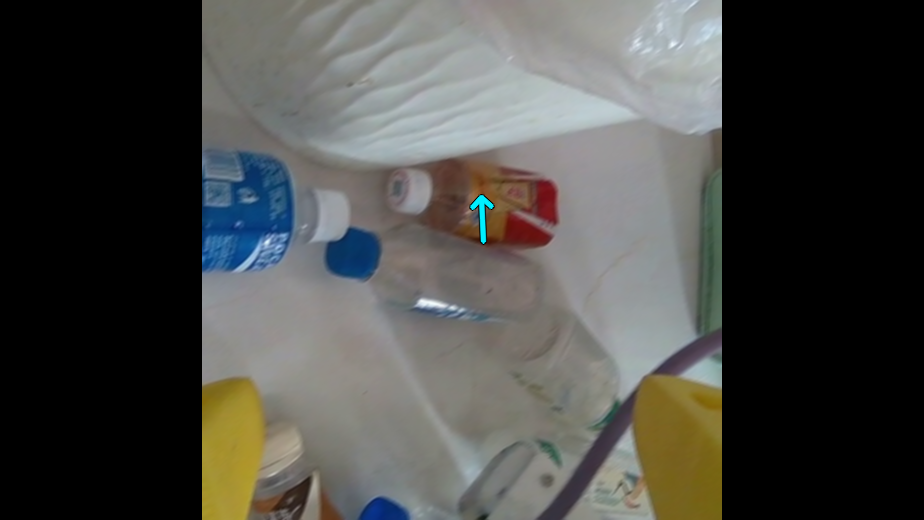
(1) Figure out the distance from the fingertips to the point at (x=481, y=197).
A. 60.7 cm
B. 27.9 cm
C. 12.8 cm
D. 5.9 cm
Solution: B.
